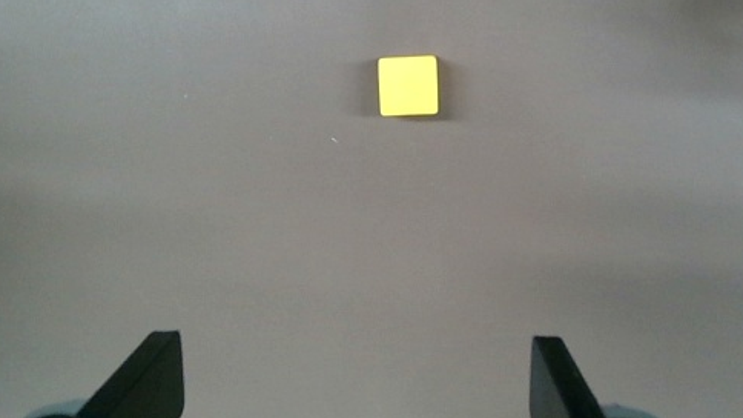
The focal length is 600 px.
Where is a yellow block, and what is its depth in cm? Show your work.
Pixel: (406, 79)
Edge pixels: (380, 87), (438, 84)
Size in pixels = sqrt((438 - 380)**2 + (87 - 84)**2) = 58 px
Real size ~ 5.0 cm
Depth = focal length * real size / size in pixels = 600 * 5.0 / 58 = 51.7 cm
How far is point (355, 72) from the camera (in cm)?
55.9
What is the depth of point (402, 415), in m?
0.61
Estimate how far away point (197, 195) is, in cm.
58.7
